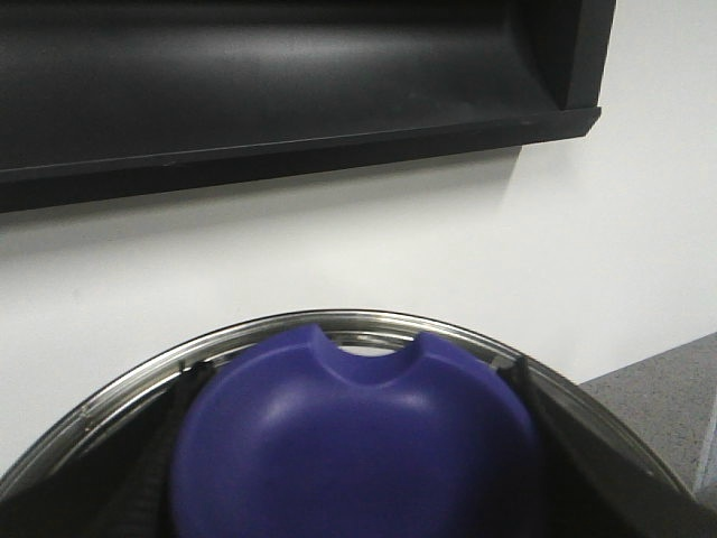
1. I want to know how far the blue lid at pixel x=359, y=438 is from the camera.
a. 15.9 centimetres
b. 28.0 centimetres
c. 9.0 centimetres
c.
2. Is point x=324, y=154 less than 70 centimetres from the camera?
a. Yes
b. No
a.
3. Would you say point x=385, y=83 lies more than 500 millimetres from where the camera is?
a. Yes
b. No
b.
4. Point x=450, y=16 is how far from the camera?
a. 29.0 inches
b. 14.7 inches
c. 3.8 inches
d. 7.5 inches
b.
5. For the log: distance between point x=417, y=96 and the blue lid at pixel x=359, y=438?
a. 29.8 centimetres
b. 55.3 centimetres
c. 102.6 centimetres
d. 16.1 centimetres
a.
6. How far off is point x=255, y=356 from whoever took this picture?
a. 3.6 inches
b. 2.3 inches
a.
